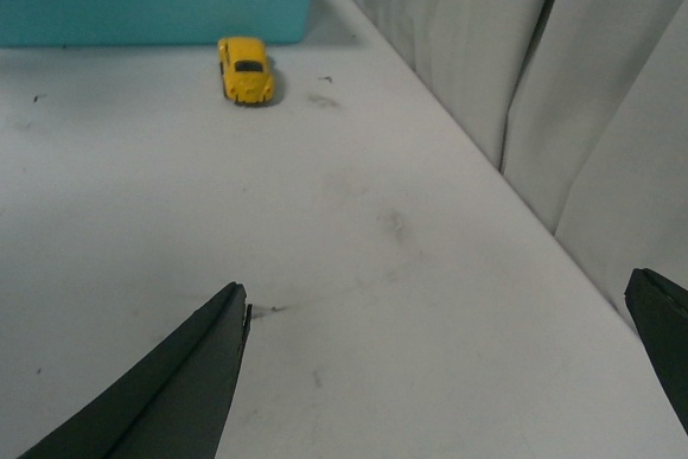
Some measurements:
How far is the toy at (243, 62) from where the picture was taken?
45.6 centimetres.
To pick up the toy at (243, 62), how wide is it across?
4.6 centimetres.
